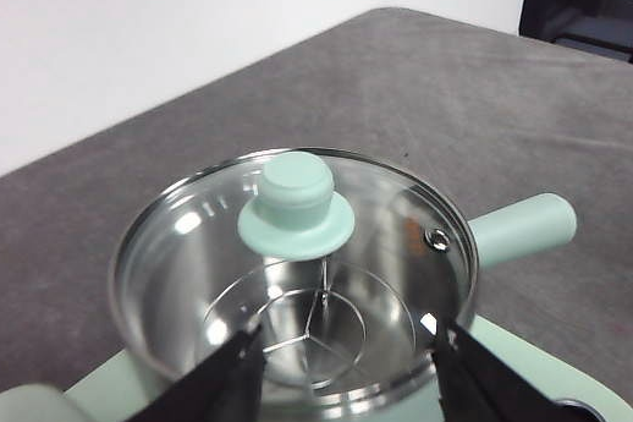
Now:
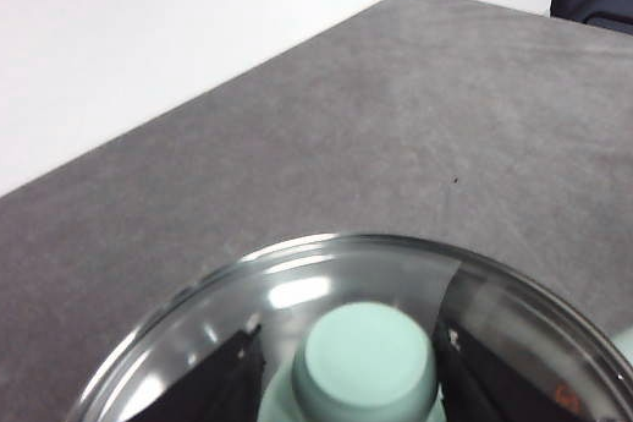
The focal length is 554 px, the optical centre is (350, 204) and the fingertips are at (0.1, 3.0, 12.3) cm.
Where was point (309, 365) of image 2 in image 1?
[265, 174]
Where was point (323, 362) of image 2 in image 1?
[272, 172]
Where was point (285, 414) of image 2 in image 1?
[255, 214]
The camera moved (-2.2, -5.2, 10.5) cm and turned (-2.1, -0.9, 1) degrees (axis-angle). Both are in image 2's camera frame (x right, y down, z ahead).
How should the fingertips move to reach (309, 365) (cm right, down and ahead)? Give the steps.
In image 1: (265, 174)
Lens distortion: small
Corrected for the turn = (265, 174) rotated by (2.1, 0.9, -1) degrees = (273, 155)
Parallax in y = 155 - 365 = -210 px
Pixels from centre = 155 - 204 = -49 px
Depth = (focal length * move down - pixels from centre * move ahead) / parallax = (554 * (-5.2) - (-49) * 10.5) / (-210) = (-2880.8 - (-514.5)) / (-210) = -2366.3 / (-210) = 11.3 cm
Right of the camera = (x - centre x) * depth / focal length = (309 - 350) * 11.3 / 554 = -0.8 cm
Down from the camera = (y - centre y) * depth / focal length = (365 - 204) * 11.3 / 554 = 3.3 cm
From the fingertips = (right, down, depth) - fingertips = (-0.8, 3.3, 11.3) - (0.1, 3.0, 12.3) = (-0.9, 0.3, -1.0) cm
Between the fingers? yes
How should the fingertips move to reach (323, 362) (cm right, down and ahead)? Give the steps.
In image 1: (272, 172)
Lens distortion: small
Corrected for the turn = (272, 172) rotated by (2.1, 0.9, -1) degrees = (280, 153)
Parallax in y = 153 - 362 = -209 px
Pixels from centre = 153 - 204 = -51 px
Depth = (focal length * move down - pixels from centre * move ahead) / parallax = (554 * (-5.2) - (-51) * 10.5) / (-209) = (-2880.8 - (-535.5)) / (-209) = -2345.3 / (-209) = 11.2 cm
Right of the camera = (x - centre x) * depth / focal length = (323 - 350) * 11.2 / 554 = -0.5 cm
Down from the camera = (y - centre y) * depth / focal length = (362 - 204) * 11.2 / 554 = 3.2 cm
From the fingertips = (right, down, depth) - fingertips = (-0.5, 3.2, 11.2) - (0.1, 3.0, 12.3) = (-0.6, 0.2, -1.1) cm
Between the fingers? yes
